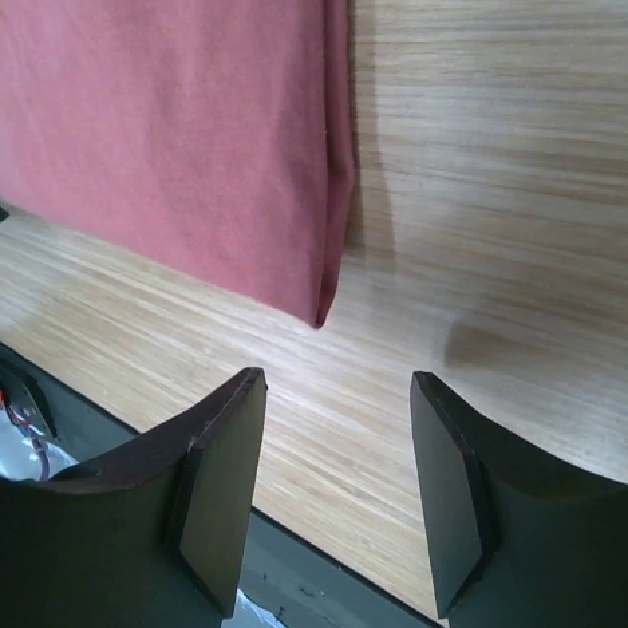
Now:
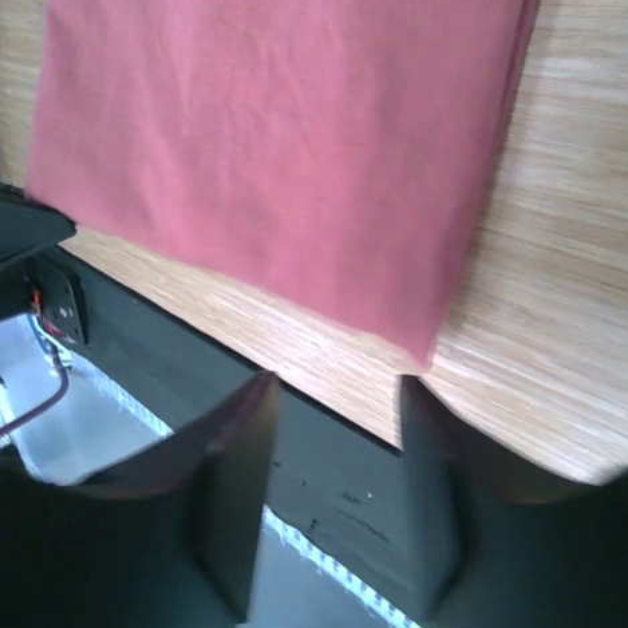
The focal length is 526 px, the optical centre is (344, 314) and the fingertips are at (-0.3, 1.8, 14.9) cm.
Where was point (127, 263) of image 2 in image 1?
[73, 374]
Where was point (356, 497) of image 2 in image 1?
[311, 592]
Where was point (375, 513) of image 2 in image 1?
[329, 608]
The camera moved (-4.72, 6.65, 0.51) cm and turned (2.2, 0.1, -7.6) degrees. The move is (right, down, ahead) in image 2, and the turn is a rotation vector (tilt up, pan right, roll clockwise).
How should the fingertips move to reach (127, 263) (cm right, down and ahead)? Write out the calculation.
Same point in image 1: (73, 374)
Lens distortion: small
Corrected for the turn = (73, 374) rotated by (-2.2, -0.1, 7.6) degrees = (64, 358)
Disparity in y = 358 - 263 = 95 px
Pixels from centre = 358 - 314 = 44 px
Depth = (focal length · move down - pixels from centre · move ahead) / disparity = (526 · 6.65 - 44 · 0.51) / 95 = (3497.9 - 22.44) / 95 = 3475.46 / 95 = 36.6 cm
Right of the camera = (x - centre x) · depth / focal length = (127 - 344) · 36.6 / 526 = -15.1 cm
Down from the camera = (y - centre y) · depth / focal length = (263 - 314) · 36.6 / 526 = -3.5 cm
Offset = (right, down, depth) - fingertips = (-15.1, -3.5, 36.6) - (-0.3, 1.8, 14.9) = (-14.8, -5.3, 21.7) cm
Between the fingers? no
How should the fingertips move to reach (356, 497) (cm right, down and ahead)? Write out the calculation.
Same point in image 1: (311, 592)
Lens distortion: small
Corrected for the turn = (311, 592) rotated by (-2.2, -0.1, 7.6) degrees = (271, 611)
Disparity in y = 611 - 497 = 114 px
Pixels from centre = 611 - 314 = 297 px
Depth = (focal length · move down - pixels from centre · move ahead) / disparity = (526 · 6.65 - 297 · 0.51) / 114 = (3497.9 - 151.47) / 114 = 3346.43 / 114 = 29.4 cm
Right of the camera = (x - centre x) · depth / focal length = (356 - 344) · 29.4 / 526 = 0.7 cm
Down from the camera = (y - centre y) · depth / focal length = (497 - 314) · 29.4 / 526 = 10.2 cm
Offset = (right, down, depth) - fingertips = (0.7, 10.2, 29.4) - (-0.3, 1.8, 14.9) = (1.0, 8.4, 14.5) cm
Between the fingers? no
